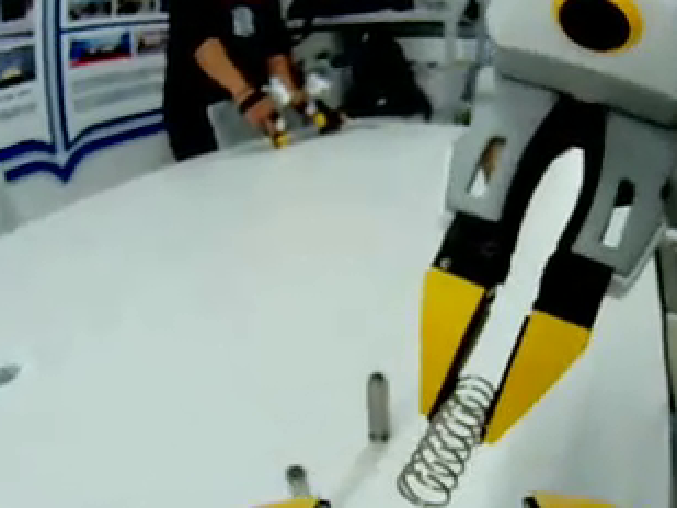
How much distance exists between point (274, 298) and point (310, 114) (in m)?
1.155

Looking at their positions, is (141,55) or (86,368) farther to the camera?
(141,55)

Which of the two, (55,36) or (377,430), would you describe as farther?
(55,36)

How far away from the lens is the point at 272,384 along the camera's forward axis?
1.266 ft

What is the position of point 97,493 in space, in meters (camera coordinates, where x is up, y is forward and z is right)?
(-0.168, 0.275, -0.185)

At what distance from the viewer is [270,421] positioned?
0.344 m

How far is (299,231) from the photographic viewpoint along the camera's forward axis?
2.330 feet

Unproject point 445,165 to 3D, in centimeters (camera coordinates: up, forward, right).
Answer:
(21.3, 107.0, 25.1)

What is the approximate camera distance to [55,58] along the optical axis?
1.789 m

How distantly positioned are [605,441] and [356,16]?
2419 mm

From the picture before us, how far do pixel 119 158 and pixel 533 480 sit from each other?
249.2cm

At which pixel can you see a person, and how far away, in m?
(233, 33), 1.308 m

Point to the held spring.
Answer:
[448, 443]

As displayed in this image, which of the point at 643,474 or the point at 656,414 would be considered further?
the point at 656,414

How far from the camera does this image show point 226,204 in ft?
2.836

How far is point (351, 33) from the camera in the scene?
9.031ft

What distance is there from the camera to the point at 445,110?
2343 millimetres

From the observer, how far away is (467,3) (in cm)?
228.2

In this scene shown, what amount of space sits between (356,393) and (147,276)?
14.47 inches
